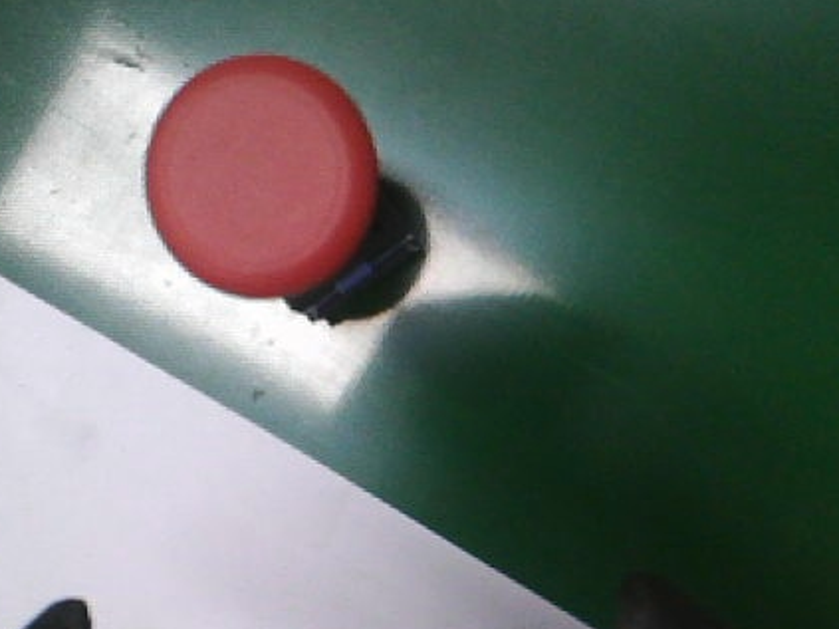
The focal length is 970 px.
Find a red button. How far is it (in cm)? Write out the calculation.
Position in the image: (260, 151)
Opposite edges: (262, 56), (262, 294)
Size in pixels = 294 - 56 = 238 px
Actual size ≈ 2.6 cm
Distance = focal length · actual size / size in pixels = 970 · 2.6 / 238 = 10.6 cm
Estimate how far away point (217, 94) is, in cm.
10.6
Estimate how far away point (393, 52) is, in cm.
21.8
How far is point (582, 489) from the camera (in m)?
0.220
